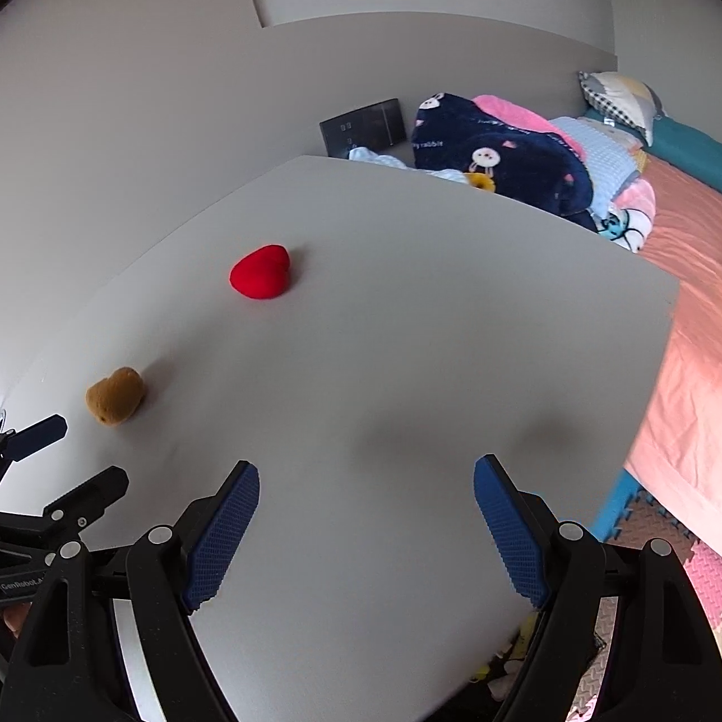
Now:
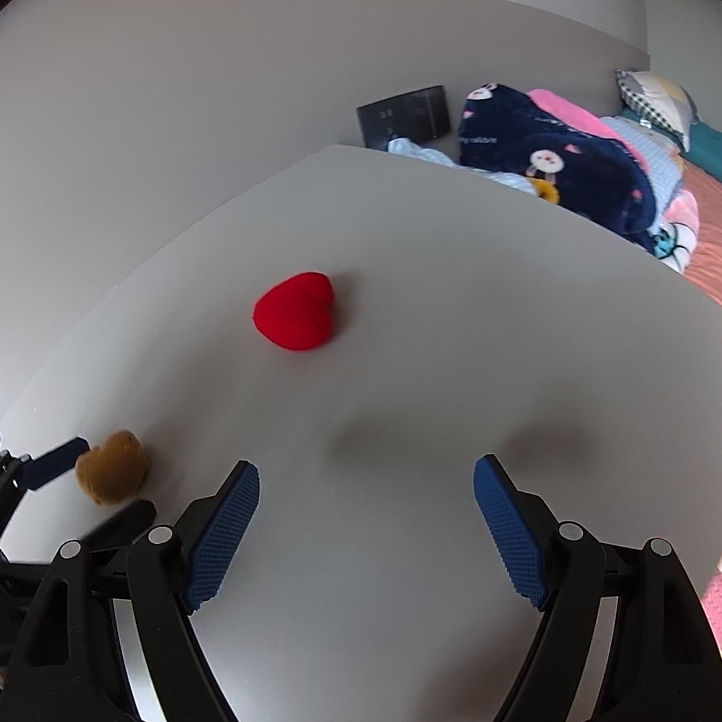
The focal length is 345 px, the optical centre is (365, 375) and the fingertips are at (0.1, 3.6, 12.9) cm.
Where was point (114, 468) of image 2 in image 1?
[119, 390]
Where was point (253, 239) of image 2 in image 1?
[232, 230]
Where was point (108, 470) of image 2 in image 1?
[114, 390]
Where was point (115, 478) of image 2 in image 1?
[120, 398]
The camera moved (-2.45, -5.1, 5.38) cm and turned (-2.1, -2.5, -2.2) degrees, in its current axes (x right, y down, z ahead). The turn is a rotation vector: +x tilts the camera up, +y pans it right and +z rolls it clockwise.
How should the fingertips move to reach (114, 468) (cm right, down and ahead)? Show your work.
Match in image 1: (119, 390)
Lens distortion: too large to triangulate
Estimated depth ≈ 13.7 cm
Right of the camera ≈ -12.8 cm
Down from the camera ≈ 4.8 cm
Offset = (right, down, depth) − fingertips = (-12.8, 4.8, 13.7) − (0.1, 3.6, 12.9) = (-12.9, 1.2, 0.8) cm
Between the fingers? no
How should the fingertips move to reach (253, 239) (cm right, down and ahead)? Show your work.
Match in image 1: (232, 230)
Lens distortion: too large to triangulate
Estimated depth ≈ 25.8 cm
Right of the camera ≈ -9.3 cm
Down from the camera ≈ -11.2 cm
Offset = (right, down, depth) − fingertips = (-9.3, -11.2, 25.8) − (0.1, 3.6, 12.9) = (-9.4, -14.8, 12.9) cm
Between the fingers? no
